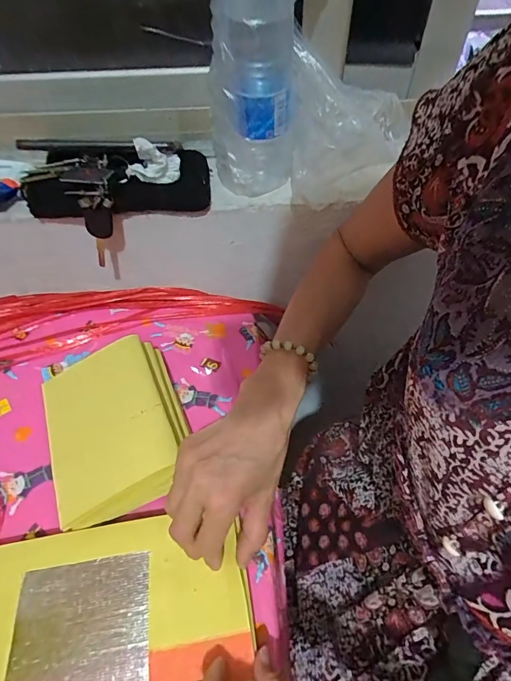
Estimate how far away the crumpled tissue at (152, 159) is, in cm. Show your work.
Endpoints: (125, 172), (180, 172)
True size ≈ 6.1 cm
Apparent size = 180 − 125 = 55 px
Focal length ≈ 390 px
Distance from the camera = focal length × true size / apparent size = 390 × 6.1 / 55 = 43.3 cm
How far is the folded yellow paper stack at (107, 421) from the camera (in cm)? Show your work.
Endpoints: (85, 358), (136, 510)
True size ≈ 16.0 cm
Apparent size = √((136 − 85)² + (510 − 358)²) = 160 px
Distance from the camera = focal length × true size / apparent size = 390 × 16.0 / 160 = 39.0 cm
